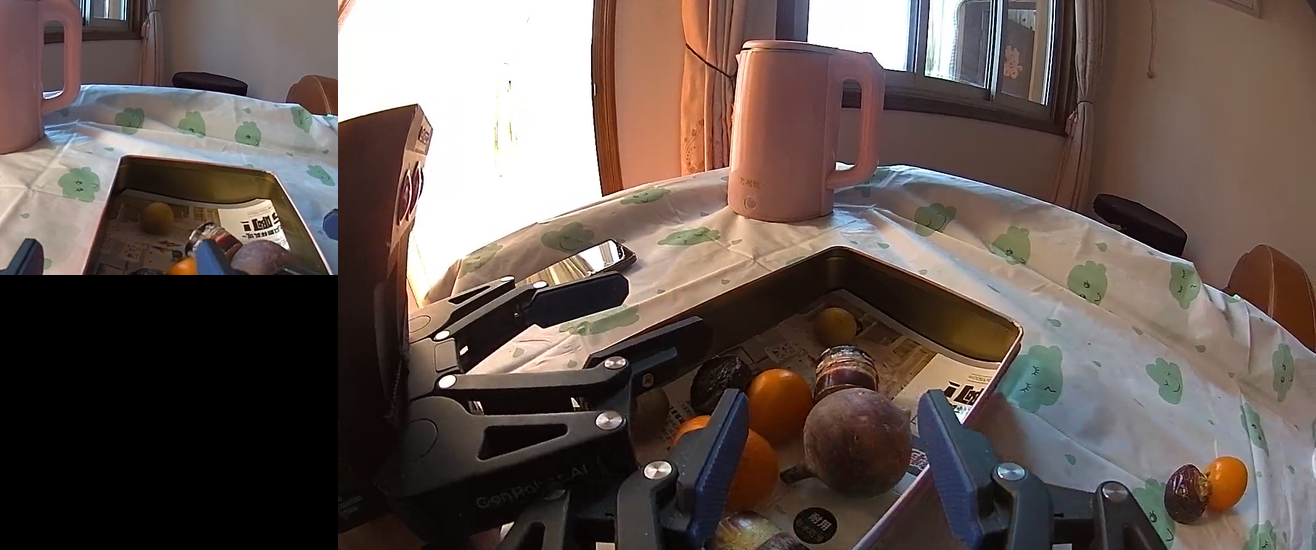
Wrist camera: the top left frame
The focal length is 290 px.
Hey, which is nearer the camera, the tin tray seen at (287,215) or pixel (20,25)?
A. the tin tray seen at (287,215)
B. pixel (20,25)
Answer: A
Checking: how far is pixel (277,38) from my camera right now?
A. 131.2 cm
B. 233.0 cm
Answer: B
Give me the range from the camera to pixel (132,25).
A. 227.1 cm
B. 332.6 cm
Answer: A
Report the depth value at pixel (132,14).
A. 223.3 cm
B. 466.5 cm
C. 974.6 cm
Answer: A
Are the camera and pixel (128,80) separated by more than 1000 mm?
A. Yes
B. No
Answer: A
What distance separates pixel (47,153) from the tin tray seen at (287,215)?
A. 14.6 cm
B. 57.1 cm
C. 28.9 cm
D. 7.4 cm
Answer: C
